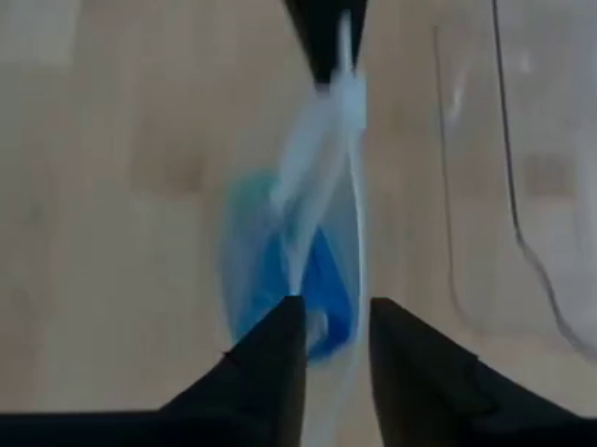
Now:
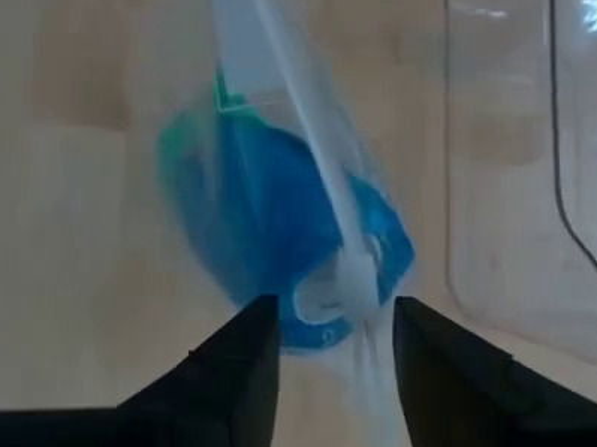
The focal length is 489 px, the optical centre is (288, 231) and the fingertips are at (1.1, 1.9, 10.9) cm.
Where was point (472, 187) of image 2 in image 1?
[465, 221]
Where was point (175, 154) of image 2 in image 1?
[237, 210]
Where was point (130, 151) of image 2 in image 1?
[204, 209]
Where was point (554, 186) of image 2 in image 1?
[512, 217]
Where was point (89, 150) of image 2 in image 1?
[174, 209]
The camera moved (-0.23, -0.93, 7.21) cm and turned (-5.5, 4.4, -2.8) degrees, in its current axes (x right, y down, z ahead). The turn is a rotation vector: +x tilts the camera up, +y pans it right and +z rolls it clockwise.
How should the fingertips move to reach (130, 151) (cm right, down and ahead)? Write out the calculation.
Same point in image 1: (204, 209)
Lens distortion: small
Without the rotation = (204, 209) rotated by (5.5, -4.4, 2.8) degrees = (166, 156)
Disparity in x = 166 − 130 = 36 px
Pixels from centre = 166 − 288 = -122 px
Depth = (focal length × move right − pixels from centre × move ahead) / disparity = (489 × (-0.23) − (-122) × 7.21) / 36 = (-112.47 − (-879.62)) / 36 = 767.15 / 36 = 21.3 cm
Right of the camera = (x − centre x) × depth / focal length = (130 − 288) × 21.3 / 489 = -6.9 cm
Down from the camera = (y − centre y) × depth / focal length = (151 − 231) × 21.3 / 489 = -3.5 cm
From the fingertips = (right, down, depth) − fingertips = (-6.9, -3.5, 21.3) − (1.1, 1.9, 10.9) = (-8.0, -5.4, 10.4) cm
Between the fingers? no
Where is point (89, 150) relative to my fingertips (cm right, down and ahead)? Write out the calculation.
Same point in image 1: (174, 209)
Lens distortion: small
Without the rotation = (174, 209) rotated by (5.5, -4.4, 2.8) degrees = (135, 154)
Disparity in x = 135 − 89 = 46 px
Pixels from centre = 135 − 288 = -153 px
Depth = (focal length × move right − pixels from centre × move ahead) / disparity = (489 × (-0.23) − (-153) × 7.21) / 46 = (-112.47 − (-1103.13)) / 46 = 990.66 / 46 = 21.5 cm
Right of the camera ≈ -8.9 cm
Down from the camera ≈ -3.6 cm
From the fingertips = (right, down, depth) − fingertips = (-8.9, -3.6, 21.5) − (1.1, 1.9, 10.9) = (-10.0, -5.5, 10.6) cm
Between the fingers? no
